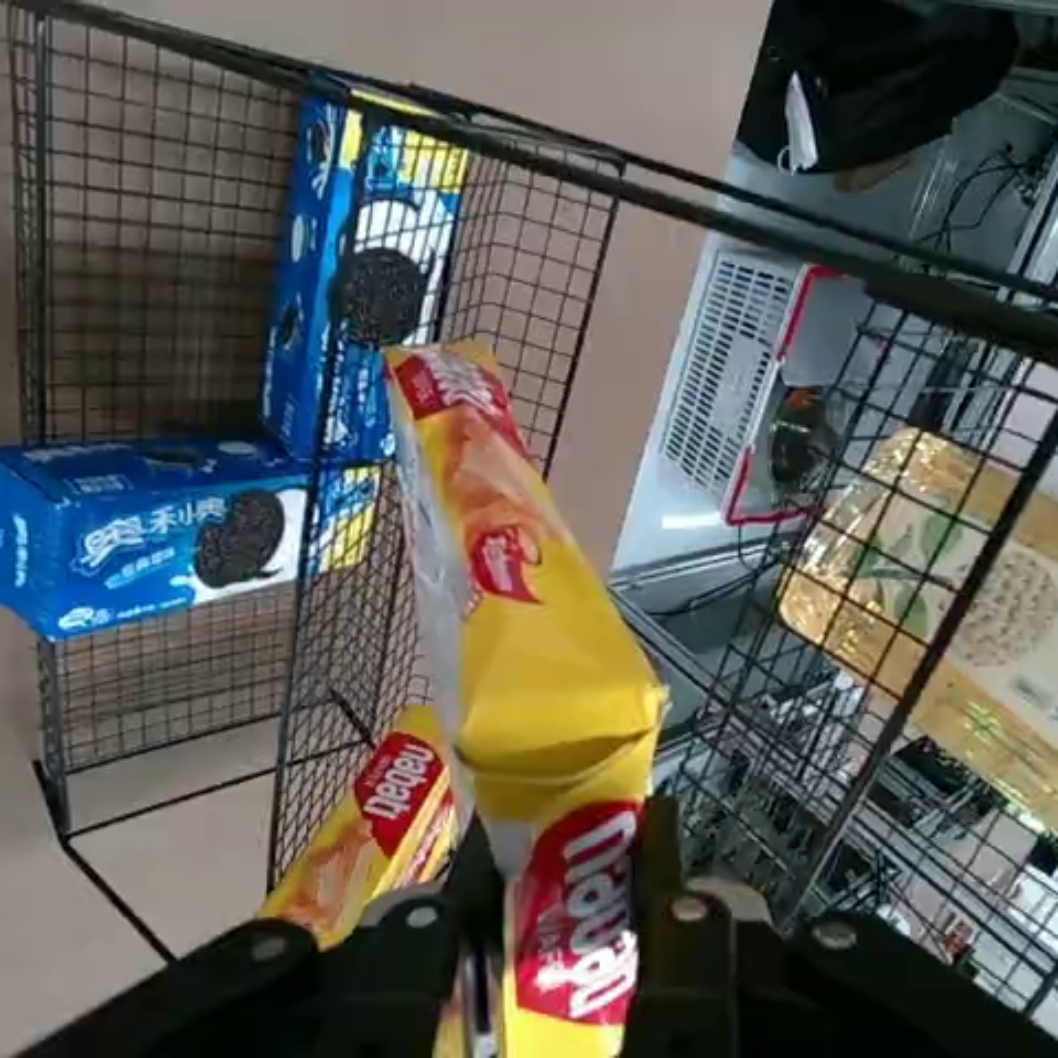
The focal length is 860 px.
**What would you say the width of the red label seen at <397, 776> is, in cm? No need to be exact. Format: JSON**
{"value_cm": 3}

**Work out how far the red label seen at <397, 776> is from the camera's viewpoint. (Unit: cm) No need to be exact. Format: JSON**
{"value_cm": 40}

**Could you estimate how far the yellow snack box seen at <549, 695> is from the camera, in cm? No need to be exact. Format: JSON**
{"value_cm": 12}

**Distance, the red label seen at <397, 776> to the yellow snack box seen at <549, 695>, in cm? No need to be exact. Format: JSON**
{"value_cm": 31}

